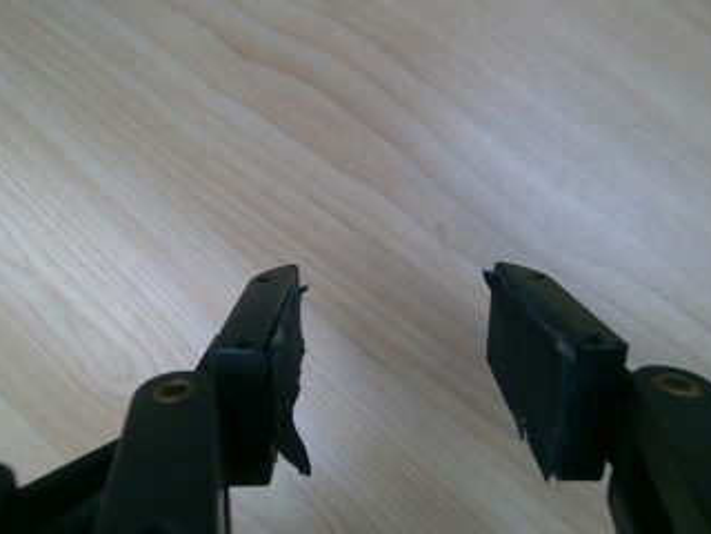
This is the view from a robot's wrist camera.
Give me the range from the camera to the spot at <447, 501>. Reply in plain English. About 15.1 cm from the camera.
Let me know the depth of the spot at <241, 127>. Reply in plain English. About 17.0 cm from the camera.
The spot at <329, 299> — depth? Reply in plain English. That's 16.1 cm.
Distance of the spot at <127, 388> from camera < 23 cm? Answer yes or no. Yes.
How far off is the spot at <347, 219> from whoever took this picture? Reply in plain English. 16.4 cm, roughly.
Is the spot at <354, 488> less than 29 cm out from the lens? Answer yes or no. Yes.
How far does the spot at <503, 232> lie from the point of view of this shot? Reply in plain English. 15.9 cm, roughly.
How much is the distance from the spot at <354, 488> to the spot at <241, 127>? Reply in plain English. Somewhere around 12.7 cm.
